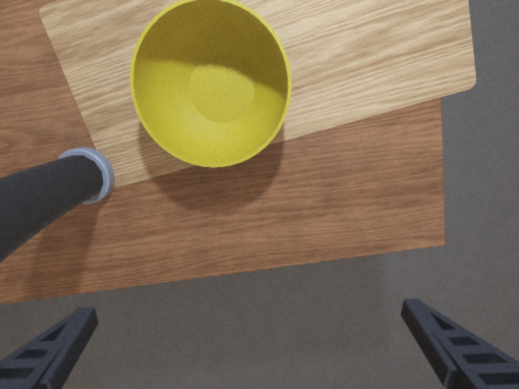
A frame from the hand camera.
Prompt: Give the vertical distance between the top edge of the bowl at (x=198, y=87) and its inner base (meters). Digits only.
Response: 0.08

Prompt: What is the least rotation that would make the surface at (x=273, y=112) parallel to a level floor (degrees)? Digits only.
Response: 59

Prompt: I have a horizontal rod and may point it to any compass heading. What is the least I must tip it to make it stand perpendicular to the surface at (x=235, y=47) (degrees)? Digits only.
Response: 53

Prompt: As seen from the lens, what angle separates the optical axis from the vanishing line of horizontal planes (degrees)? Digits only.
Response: 73

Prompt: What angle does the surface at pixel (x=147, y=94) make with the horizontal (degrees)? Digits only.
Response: 74

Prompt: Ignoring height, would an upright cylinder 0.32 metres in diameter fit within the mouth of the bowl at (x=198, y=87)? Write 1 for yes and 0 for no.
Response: 0

